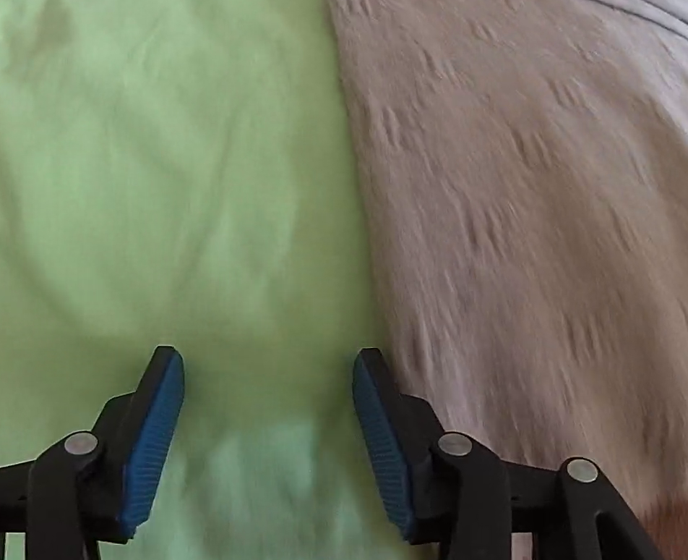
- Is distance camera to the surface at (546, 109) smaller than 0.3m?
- Yes
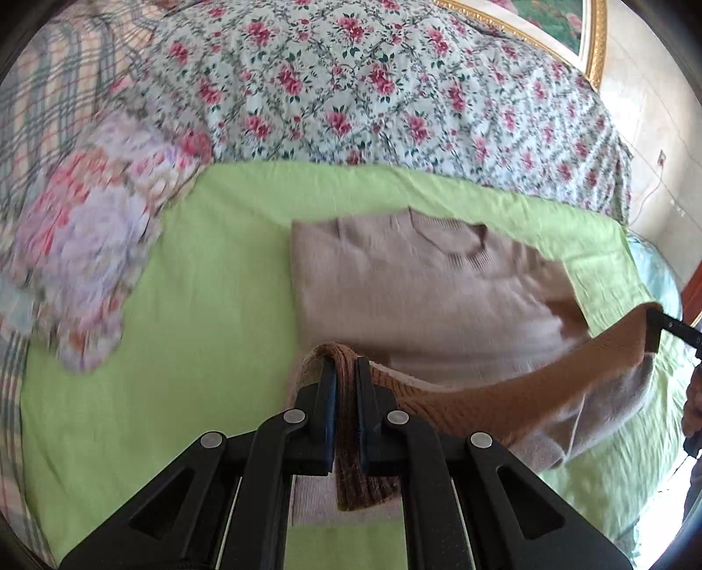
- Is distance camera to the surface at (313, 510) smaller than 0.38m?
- Yes
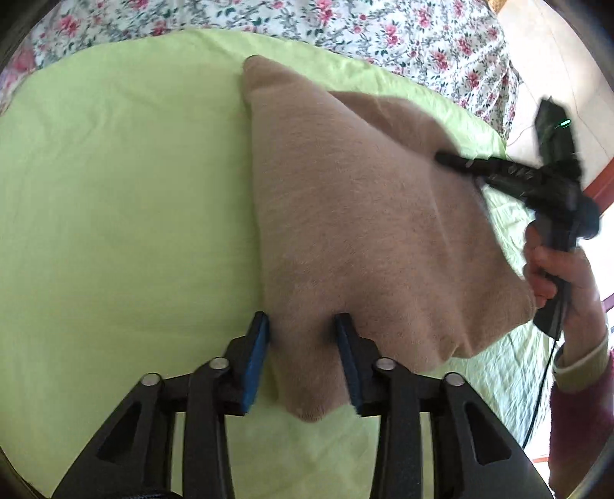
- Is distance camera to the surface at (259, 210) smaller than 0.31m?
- Yes
